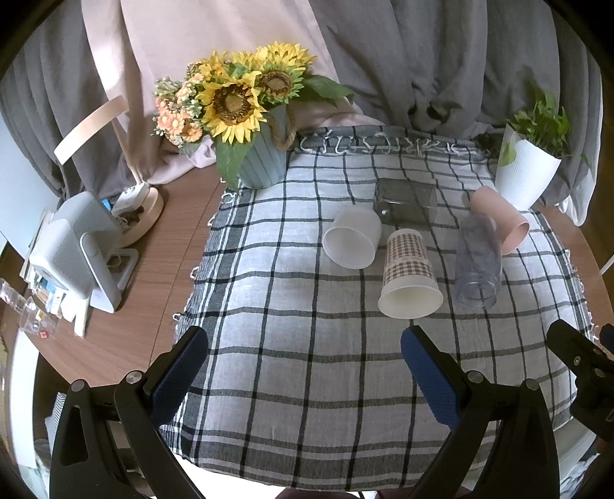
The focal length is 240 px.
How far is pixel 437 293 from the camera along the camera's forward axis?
0.704 feet

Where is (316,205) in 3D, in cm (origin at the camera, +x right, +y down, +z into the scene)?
(2.2, -9.5, 39.7)

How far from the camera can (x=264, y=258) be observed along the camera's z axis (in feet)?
1.120

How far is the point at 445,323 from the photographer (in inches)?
9.85

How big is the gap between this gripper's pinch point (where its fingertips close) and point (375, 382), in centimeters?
15.9

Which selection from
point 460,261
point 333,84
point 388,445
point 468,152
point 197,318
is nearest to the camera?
point 388,445

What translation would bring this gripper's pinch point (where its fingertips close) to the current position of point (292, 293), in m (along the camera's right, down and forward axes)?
(-0.015, 0.007, 0.175)

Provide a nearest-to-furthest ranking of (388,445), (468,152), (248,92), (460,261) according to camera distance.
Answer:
(388,445)
(248,92)
(460,261)
(468,152)

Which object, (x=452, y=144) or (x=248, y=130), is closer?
(x=248, y=130)

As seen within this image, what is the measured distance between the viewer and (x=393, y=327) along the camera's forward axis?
0.261 m

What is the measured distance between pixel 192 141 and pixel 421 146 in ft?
1.542

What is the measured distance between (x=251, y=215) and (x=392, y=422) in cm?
37.6

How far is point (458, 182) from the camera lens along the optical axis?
39.4 centimetres

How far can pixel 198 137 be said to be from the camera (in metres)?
0.267

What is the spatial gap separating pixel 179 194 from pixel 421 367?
58.5 centimetres

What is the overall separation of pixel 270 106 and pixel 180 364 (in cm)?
35.4

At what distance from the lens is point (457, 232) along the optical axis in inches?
12.88

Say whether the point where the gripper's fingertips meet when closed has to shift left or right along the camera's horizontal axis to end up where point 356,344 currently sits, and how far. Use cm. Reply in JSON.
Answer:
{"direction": "right", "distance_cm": 6.0}

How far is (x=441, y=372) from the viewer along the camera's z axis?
0.223 feet

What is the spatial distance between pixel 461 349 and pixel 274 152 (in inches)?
16.53

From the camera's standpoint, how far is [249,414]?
0.221 metres

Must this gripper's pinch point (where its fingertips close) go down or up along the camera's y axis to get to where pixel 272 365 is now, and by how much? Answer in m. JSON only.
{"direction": "down", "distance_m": 0.087}

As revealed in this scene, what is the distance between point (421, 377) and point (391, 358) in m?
0.177

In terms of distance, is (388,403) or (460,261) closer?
(388,403)

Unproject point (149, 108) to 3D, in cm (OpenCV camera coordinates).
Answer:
(-40.2, -39.6, 41.9)

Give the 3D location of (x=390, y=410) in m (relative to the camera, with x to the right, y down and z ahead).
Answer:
(0.093, 0.162, 0.204)

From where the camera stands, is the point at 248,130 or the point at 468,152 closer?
the point at 248,130
